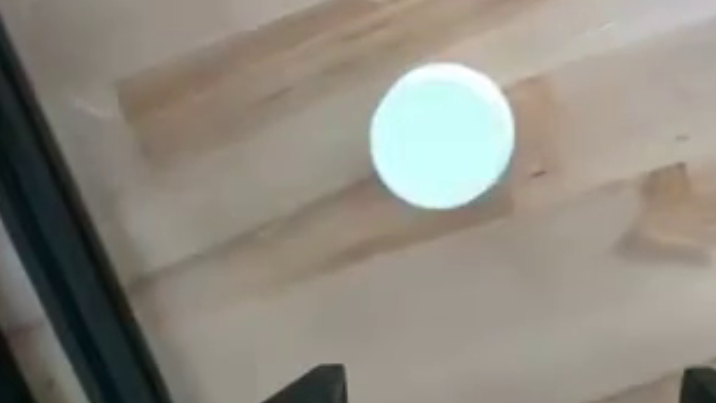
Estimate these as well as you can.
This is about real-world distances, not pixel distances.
distance from pixel [24, 28] to pixel [541, 110]?
18.3 centimeters
How far is pixel [541, 110] from me, looking through this camera?
25.3 centimeters
What's the as-the-crow-flies distance from pixel [105, 10] to pixel [181, 334]?
11.9 centimeters
So how far away from us is pixel [105, 10] in this picture?
27.7 centimeters
Pixel [24, 28]: more than 70 centimeters from the lens or not? (Y/N)
N
In this picture, how far from the camera is pixel [181, 334]?
29.4 centimeters
From where the camera sits, does pixel [45, 184] lie nearer than pixel [492, 116]? (Y/N)
N
Where along the depth axis is pixel [188, 357], counting from the camera?
29.5 centimeters
